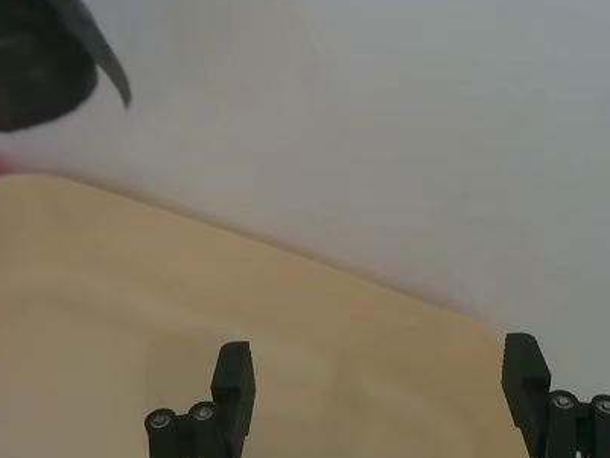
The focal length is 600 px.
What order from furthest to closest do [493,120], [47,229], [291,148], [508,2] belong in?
1. [47,229]
2. [291,148]
3. [493,120]
4. [508,2]

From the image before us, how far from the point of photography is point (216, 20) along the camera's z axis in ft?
1.011

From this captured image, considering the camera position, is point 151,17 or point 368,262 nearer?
point 151,17

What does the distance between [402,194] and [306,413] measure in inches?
5.65

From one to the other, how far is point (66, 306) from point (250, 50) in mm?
198

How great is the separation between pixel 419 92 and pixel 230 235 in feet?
0.488

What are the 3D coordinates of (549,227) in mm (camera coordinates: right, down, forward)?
(131, -1, 310)

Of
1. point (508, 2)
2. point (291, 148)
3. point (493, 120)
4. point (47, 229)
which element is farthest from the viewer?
point (47, 229)

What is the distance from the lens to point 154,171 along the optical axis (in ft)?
1.287

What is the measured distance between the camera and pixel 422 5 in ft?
0.873

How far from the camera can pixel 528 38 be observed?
0.258 meters

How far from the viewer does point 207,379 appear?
0.367 m

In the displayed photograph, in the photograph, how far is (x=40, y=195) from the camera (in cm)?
37.6

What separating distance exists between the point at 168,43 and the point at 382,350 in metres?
0.222

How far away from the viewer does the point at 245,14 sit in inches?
11.81

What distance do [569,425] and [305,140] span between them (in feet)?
0.745

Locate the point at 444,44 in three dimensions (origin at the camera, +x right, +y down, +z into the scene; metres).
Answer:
(0.065, -0.086, 0.273)

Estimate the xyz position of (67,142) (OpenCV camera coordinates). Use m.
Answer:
(-0.155, -0.057, 0.405)

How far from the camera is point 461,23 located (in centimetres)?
26.5

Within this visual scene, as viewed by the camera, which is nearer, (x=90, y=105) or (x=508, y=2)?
(x=508, y=2)

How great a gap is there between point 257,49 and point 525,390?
22.2 cm

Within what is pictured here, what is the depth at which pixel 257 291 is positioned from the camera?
39.0cm

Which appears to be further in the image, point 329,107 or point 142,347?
point 142,347
